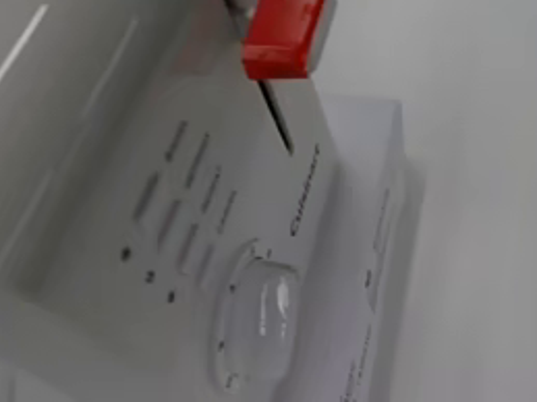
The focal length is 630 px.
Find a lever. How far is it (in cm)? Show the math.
Pixel: (287, 25)
Opposite edges: (254, 15), (324, 39)
Span in pixels = sqrt((324 - 254)^2 + (39 - 15)^2) = 74 px
Actual span ≈ 2.1 cm
Distance = focal length * actual span / span in pixels = 630 * 2.1 / 74 = 17.9 cm
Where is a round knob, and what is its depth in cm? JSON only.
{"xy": [260, 313], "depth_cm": 21.6}
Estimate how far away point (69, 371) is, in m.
0.140
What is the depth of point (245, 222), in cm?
21.1
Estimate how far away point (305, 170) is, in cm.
26.4
